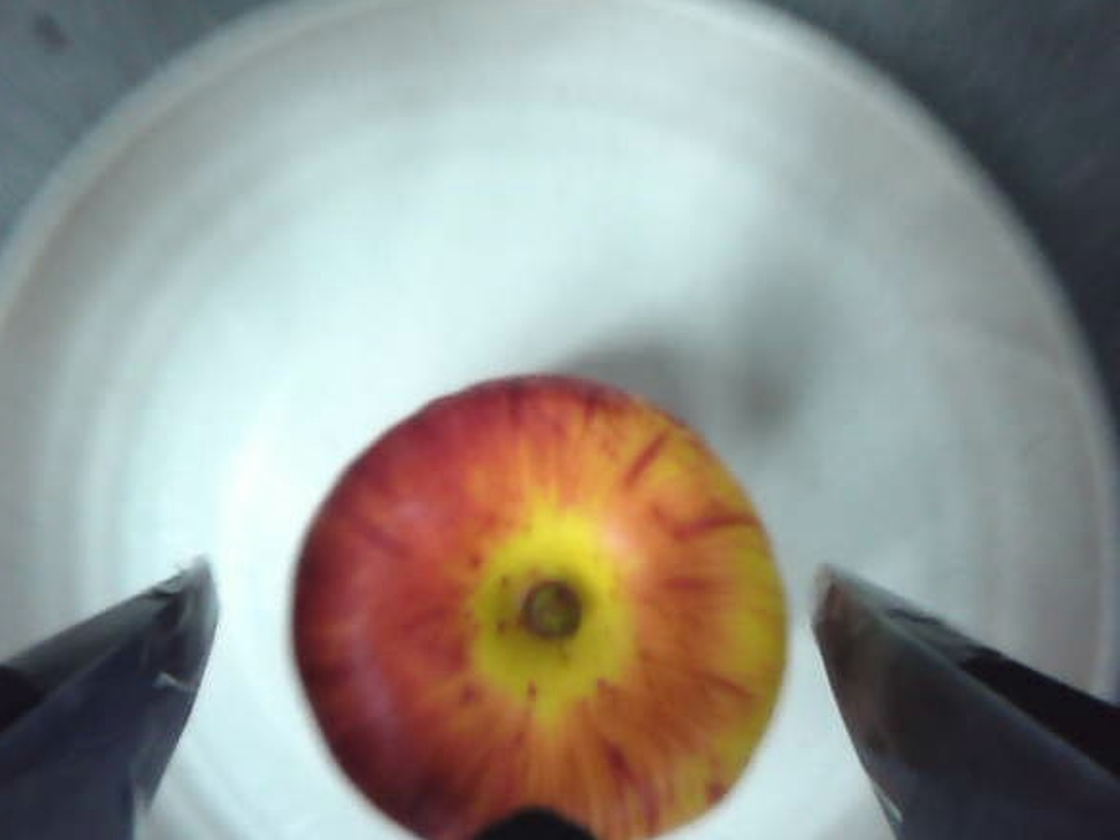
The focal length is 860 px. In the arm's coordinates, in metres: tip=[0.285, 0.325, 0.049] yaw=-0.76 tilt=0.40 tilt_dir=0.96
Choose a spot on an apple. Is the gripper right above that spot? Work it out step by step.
Apple: at (542, 616)
Going straight down, the gripper lands at: (519, 589)
Gap right in the picture ≈ 0.004 m
Gap up in the picture ≈ 0.001 m
Picture right, in the arm's axes = (cos(yaw), sin(yaw)) = (cos(-0.76), sin(-0.76)) = (0.725, -0.689)
Picture up, in the arm's axes = (-sin(yaw), cos(yaw)) = (0.689, 0.725)
Move = gap right × picture right + gap up × picture up = 0.004 × (0.725, -0.689) + 0.001 × (0.689, 0.725) = (0.004, -0.002) m
Target = tip + move = (0.285, 0.325) + (0.004, -0.002) = (0.289, 0.323) m
Length of the move = √(0.004² + (-0.002)²) = 0.004 m
Lined up (within 0.02 m)? 0.004 < 0.02, so yes
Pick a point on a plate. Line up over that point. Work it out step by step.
Plate: at (123, 310)
Going straight down, the gripper lands at: (519, 589)
Gap right in the picture ≈ -0.074 m
Gap up in the picture ≈ 0.046 m
Picture right, in the arm's axes = (cos(yaw), sin(yaw)) = (cos(-0.76), sin(-0.76)) = (0.725, -0.689)
Picture up, in the arm's axes = (-sin(yaw), cos(yaw)) = (0.689, 0.725)
Move = gap right × picture right + gap up × picture up = -0.074 × (0.725, -0.689) + 0.046 × (0.689, 0.725) = (-0.022, 0.084) m
Target = tip + move = (0.285, 0.325) + (-0.022, 0.084) = (0.263, 0.409) m
Length of the move = √((-0.022)² + 0.084²) = 0.087 m
Already lined up (within 0.02 m)? 0.087 ≥ 0.02, so no
